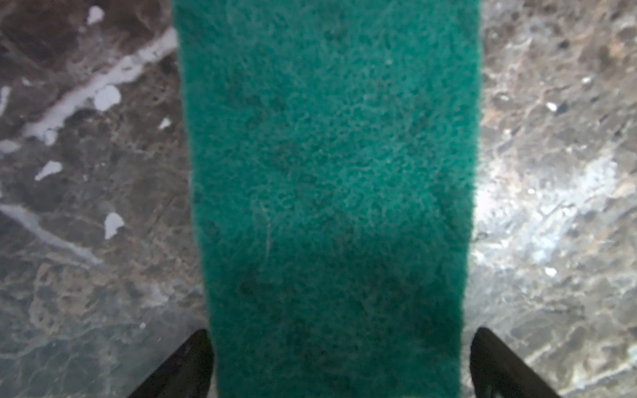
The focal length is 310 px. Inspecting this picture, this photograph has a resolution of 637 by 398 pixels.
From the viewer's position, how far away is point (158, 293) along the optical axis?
0.350 ft

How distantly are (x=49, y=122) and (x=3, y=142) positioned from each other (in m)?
0.015

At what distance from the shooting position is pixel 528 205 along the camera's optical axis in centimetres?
9.5

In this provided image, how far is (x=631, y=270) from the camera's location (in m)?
0.100

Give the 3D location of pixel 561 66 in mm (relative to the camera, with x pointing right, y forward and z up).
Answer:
(72, 84, 37)

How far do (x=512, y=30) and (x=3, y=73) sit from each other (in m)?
0.145

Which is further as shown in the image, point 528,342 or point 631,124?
point 528,342

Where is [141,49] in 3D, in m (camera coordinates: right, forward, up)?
(-0.049, 0.087, 0.040)

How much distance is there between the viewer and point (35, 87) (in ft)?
0.299

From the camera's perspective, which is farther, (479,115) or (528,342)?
(528,342)

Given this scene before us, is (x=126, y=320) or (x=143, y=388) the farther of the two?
(x=126, y=320)

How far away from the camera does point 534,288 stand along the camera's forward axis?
10.3 centimetres

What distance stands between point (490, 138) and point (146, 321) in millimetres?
123

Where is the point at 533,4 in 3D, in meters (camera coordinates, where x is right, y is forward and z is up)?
(0.061, 0.080, 0.052)

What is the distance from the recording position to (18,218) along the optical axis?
10.2cm

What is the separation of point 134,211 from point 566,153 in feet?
0.444

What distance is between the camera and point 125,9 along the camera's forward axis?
0.278ft

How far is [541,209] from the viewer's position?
96 mm

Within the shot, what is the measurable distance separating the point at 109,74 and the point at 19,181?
0.042 metres

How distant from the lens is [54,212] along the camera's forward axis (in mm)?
101

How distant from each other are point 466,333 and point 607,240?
5.5 cm
